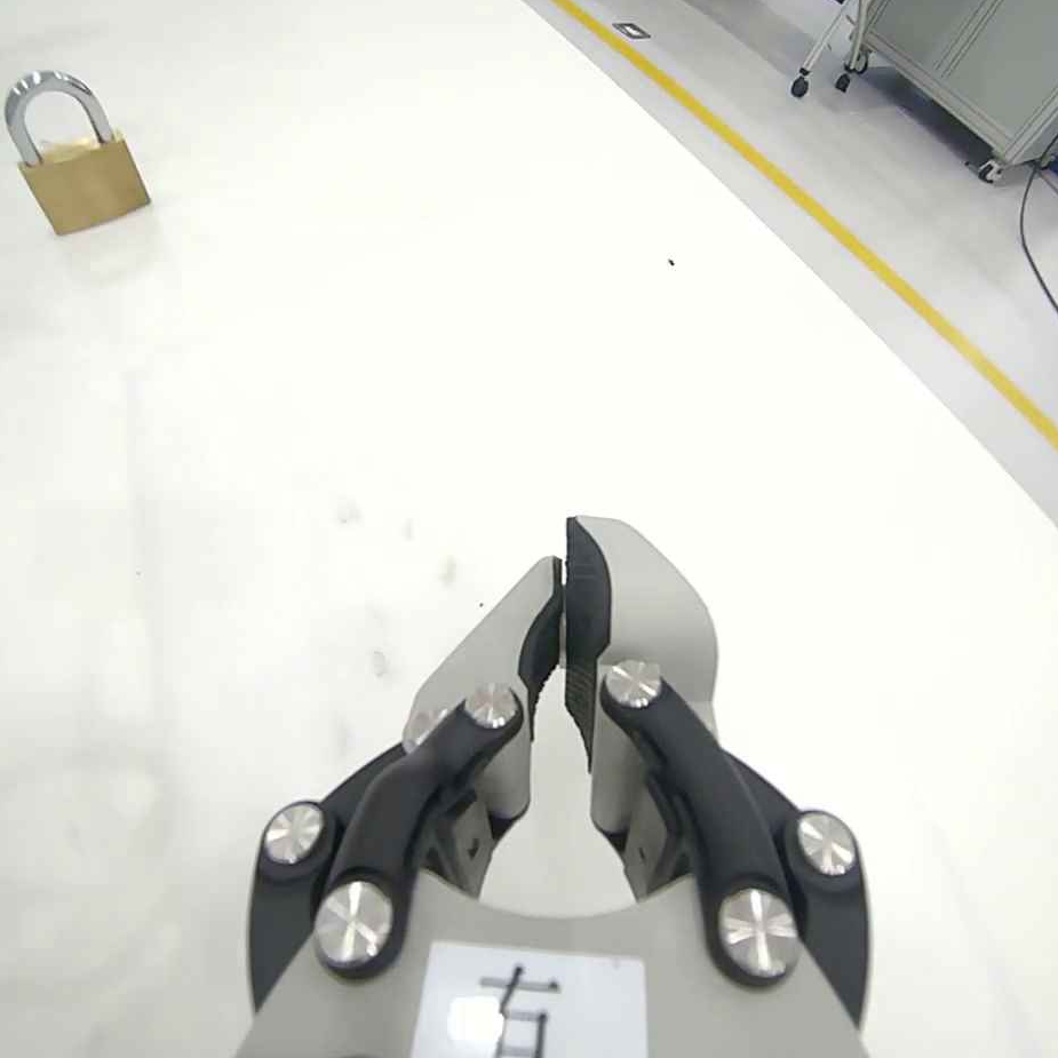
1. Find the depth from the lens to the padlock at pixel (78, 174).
Somewhere near 21.7 cm.
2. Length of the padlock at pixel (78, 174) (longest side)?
It's 6.2 cm long.
